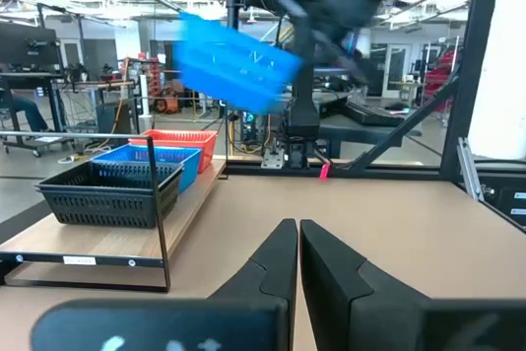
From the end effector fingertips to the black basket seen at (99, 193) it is 368 mm.
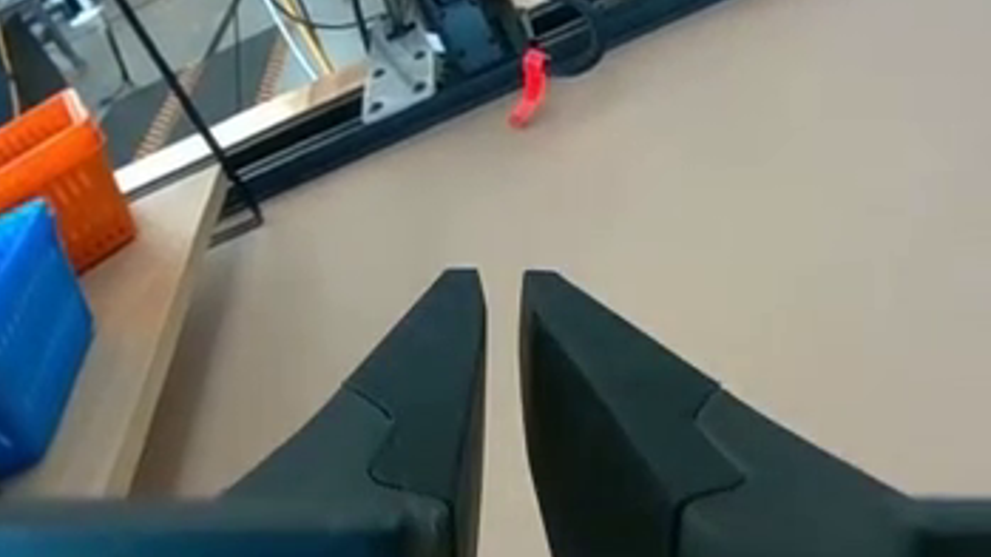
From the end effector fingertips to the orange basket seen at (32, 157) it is 430 mm.
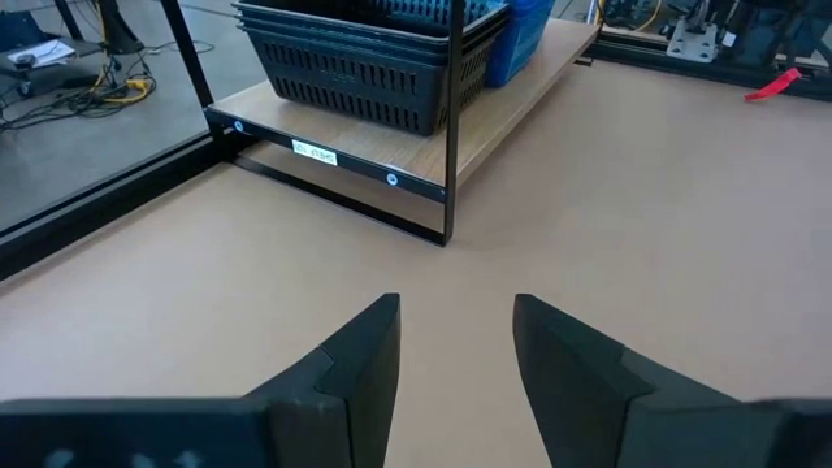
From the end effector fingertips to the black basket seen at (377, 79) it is 198 mm.
